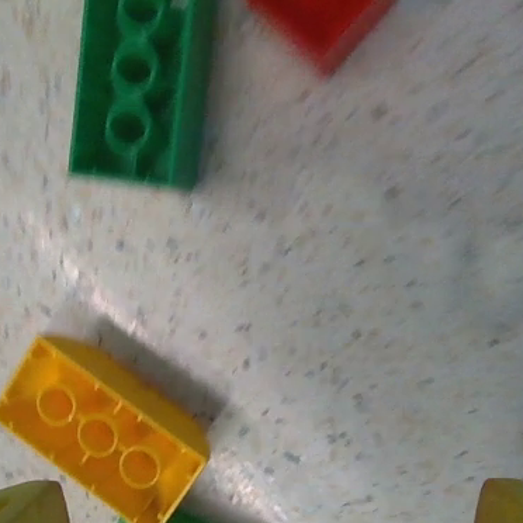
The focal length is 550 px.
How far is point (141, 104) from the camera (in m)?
0.153
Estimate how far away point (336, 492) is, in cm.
17.7
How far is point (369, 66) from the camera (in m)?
0.162
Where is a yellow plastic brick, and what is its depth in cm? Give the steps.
Position in the image: (70, 402)
Opposite edges: (22, 366), (187, 490)
Apparent size = √((187 - 22)² + (490 - 366)²) = 206 px
Physical size ≈ 6.3 cm
Distance from the camera = focal length · physical size / apparent size = 550 · 6.3 / 206 = 16.8 cm
